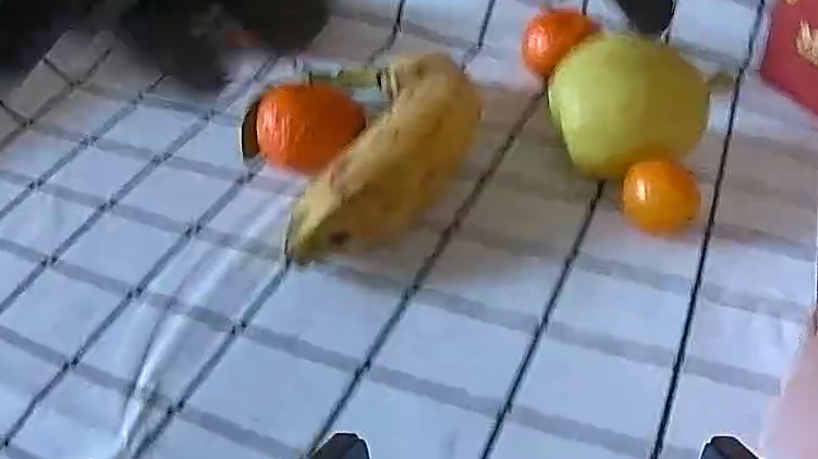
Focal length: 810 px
> Which direction of camera yaw, right or left, would take the small orange fruit at 659,193 farther from the middle of the image?
Options: left | right
left
> Tallying items from right to left across the image, does the banana at 393,168 get tallied before the small orange fruit at 659,193?
Options: yes | no
no
